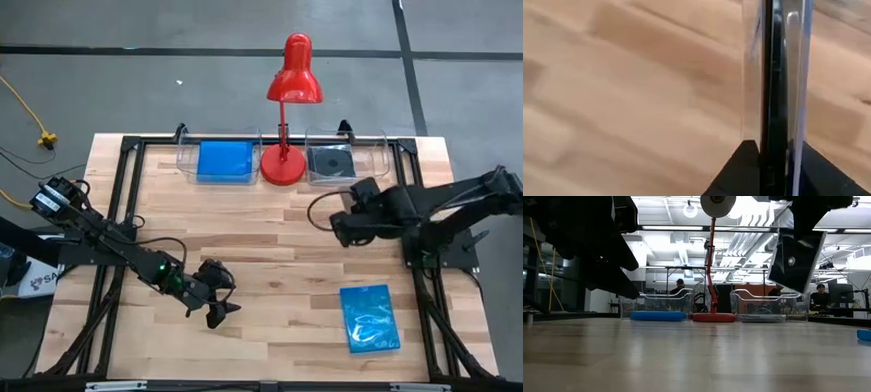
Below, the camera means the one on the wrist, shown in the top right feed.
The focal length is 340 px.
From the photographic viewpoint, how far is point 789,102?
0.273 feet

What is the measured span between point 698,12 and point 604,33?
0.097m

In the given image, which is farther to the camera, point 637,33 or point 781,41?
point 637,33

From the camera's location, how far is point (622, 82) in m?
0.343

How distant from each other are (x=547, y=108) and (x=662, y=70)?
0.114 m

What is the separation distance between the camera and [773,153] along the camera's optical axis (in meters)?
0.088

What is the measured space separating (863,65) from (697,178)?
0.207m

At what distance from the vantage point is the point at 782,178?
0.086 m

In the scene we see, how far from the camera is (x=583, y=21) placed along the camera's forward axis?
13.98 inches

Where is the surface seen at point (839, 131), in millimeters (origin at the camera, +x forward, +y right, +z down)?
(329, 145, 34)

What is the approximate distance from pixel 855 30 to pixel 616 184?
0.289 meters

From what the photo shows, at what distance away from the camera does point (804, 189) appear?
0.236 feet

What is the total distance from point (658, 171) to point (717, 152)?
5.8cm

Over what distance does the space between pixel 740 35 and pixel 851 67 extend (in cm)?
12.2

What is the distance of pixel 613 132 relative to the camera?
33.4 cm

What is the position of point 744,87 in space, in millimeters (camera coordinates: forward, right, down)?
(339, 49, -11)

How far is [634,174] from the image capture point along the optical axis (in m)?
0.326

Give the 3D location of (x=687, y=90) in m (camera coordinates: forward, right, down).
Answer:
(0.340, -0.009, -0.007)

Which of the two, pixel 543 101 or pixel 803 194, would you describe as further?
pixel 543 101

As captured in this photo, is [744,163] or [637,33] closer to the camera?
[744,163]

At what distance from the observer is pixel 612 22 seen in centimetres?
35.4
